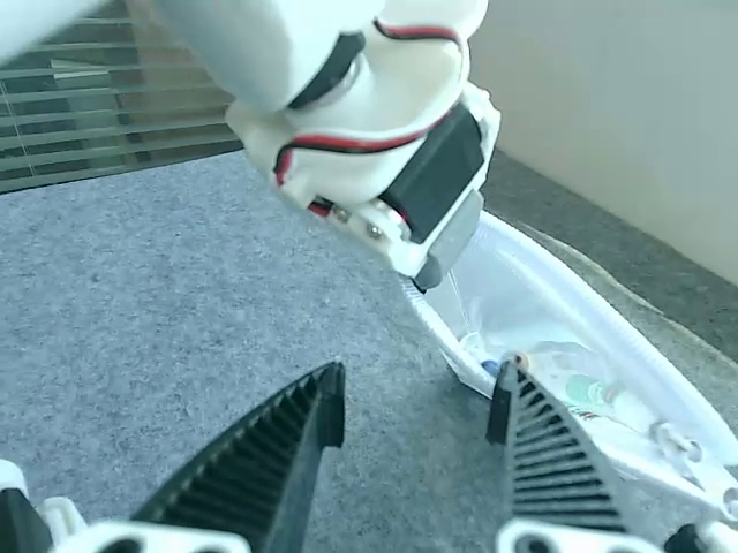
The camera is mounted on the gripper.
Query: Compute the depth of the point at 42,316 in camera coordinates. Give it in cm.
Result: 38.0
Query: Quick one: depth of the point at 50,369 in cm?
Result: 34.3
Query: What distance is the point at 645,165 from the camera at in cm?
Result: 50.4
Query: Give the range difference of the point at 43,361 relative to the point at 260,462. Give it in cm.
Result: 25.4
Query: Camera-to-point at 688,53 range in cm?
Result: 44.2
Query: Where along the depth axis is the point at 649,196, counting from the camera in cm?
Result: 50.8
